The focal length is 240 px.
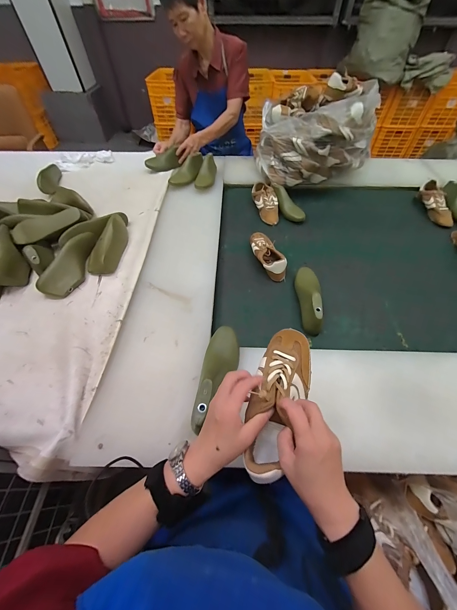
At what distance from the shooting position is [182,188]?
3.441ft

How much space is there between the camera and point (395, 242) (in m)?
0.866

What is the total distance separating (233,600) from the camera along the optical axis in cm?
19.8

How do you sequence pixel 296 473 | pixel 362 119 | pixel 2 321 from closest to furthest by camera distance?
1. pixel 296 473
2. pixel 2 321
3. pixel 362 119

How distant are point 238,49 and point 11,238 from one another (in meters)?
1.266

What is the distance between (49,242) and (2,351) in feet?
1.260

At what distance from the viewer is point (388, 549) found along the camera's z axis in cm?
48.1

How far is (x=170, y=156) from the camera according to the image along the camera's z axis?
110.9 centimetres

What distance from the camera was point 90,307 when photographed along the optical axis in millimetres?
672

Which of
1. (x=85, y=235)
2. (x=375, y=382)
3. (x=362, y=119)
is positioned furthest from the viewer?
(x=362, y=119)

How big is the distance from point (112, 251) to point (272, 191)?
0.673m

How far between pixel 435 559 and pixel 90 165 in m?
1.710

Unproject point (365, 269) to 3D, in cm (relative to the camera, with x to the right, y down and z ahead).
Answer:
(46.3, -12.1, 79.3)

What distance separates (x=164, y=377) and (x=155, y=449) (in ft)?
0.463

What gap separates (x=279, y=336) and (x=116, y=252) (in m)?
0.605

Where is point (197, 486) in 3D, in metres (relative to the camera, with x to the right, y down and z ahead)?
(-0.038, 0.225, 0.304)

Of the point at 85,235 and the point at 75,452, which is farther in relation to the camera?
the point at 85,235

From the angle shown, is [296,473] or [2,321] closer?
[296,473]

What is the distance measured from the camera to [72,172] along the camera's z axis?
44.26 inches

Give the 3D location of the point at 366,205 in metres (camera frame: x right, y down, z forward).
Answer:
(0.619, -0.447, 1.043)

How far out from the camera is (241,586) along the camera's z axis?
0.212 metres

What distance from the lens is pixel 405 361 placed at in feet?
1.799
